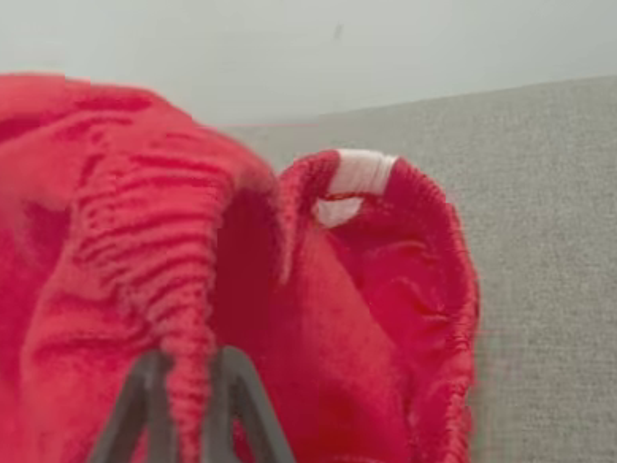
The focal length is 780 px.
Which is closest to the camera between point 571,148 and point 229,75?
(A) point 229,75
(B) point 571,148

(B) point 571,148

Which is closest to the camera between point 614,251 and point 213,18?
(A) point 614,251
(B) point 213,18

(A) point 614,251

Which is closest to the camera between point 48,3 and point 586,268?
(A) point 586,268
(B) point 48,3

(A) point 586,268

Estimate the real-world distance between point 614,251 and point 229,75.
(A) 11 in
(B) 15 in

(B) 15 in

What's the z-distance of point 172,30 from the camera?
(A) 23 in
(B) 11 in
(C) 5 in

(A) 23 in

Measure how far point 586,268 and point 172,30 are from each other.
(A) 31 in
(B) 16 in

(B) 16 in

dist point 213,18 to point 48,3?
(A) 5 in
(B) 9 in
(C) 3 in

(A) 5 in

